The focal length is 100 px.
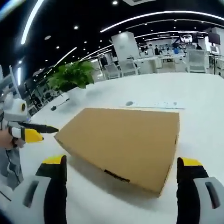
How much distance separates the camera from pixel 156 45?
14.167 ft

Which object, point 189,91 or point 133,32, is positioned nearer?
point 189,91

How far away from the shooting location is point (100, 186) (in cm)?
17.6

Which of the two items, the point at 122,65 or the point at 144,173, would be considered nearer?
the point at 144,173

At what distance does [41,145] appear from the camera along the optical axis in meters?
0.405

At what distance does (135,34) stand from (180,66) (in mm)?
4249

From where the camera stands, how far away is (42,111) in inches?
44.38

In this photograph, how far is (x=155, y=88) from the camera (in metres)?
0.524

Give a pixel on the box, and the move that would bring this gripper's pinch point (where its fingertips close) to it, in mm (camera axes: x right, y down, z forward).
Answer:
(125, 143), offset (2, -7, 28)

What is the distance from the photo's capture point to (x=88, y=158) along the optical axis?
0.487 ft

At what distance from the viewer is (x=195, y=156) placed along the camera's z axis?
14.8cm

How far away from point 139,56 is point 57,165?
576.8 centimetres

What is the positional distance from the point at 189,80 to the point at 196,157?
22.67 inches

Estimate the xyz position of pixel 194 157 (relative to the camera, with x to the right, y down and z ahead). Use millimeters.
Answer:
(186, 105, 147)

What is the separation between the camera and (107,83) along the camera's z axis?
0.994 meters

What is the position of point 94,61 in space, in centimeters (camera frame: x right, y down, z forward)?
(-114.5, -316.4, 559.3)

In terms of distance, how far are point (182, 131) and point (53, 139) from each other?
1.738ft

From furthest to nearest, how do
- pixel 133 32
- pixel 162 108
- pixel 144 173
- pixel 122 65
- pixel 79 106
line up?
pixel 133 32, pixel 122 65, pixel 79 106, pixel 162 108, pixel 144 173
